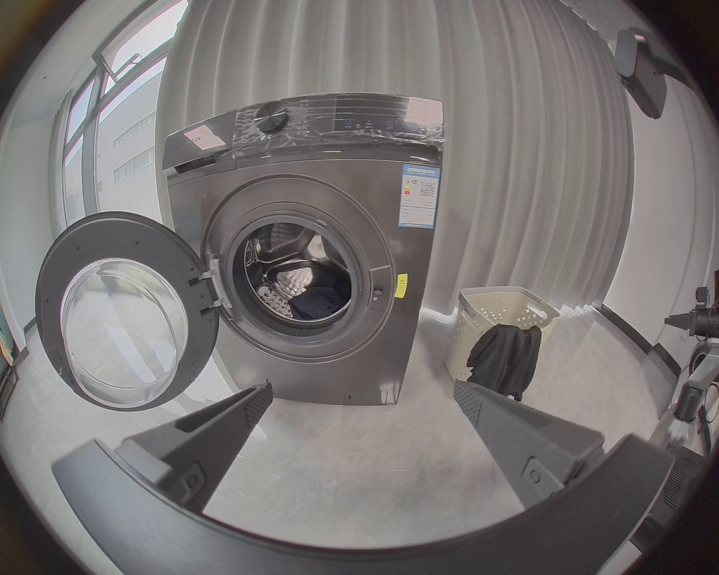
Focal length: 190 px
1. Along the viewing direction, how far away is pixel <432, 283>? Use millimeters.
Roughly 1084 millimeters
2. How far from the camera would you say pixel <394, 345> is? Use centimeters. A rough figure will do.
Roughly 47 centimeters
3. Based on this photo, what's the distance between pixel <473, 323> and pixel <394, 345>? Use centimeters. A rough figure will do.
Roughly 30 centimeters
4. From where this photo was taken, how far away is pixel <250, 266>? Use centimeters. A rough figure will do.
Roughly 66 centimeters
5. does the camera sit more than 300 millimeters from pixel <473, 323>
Yes
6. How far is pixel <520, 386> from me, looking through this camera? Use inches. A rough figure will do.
Roughly 20 inches
